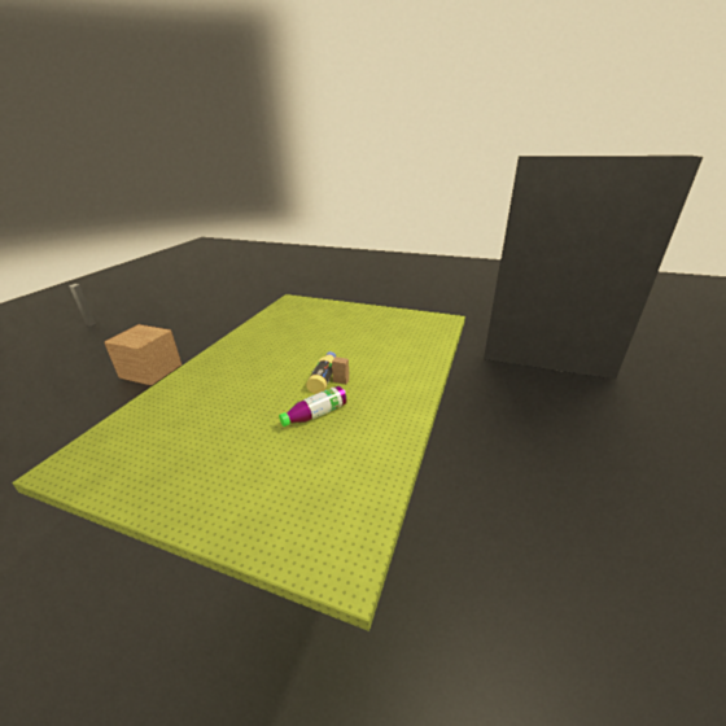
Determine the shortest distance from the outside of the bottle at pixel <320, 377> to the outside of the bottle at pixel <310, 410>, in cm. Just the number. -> 3
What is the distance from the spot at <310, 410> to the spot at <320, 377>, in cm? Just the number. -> 12
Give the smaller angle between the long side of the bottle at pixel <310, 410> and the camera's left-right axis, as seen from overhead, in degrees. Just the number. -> 36
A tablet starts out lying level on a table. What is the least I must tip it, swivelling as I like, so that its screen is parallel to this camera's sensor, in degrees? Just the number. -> 59
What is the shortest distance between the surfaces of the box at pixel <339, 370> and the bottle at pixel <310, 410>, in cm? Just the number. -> 6
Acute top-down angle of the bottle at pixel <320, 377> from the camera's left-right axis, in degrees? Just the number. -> 79
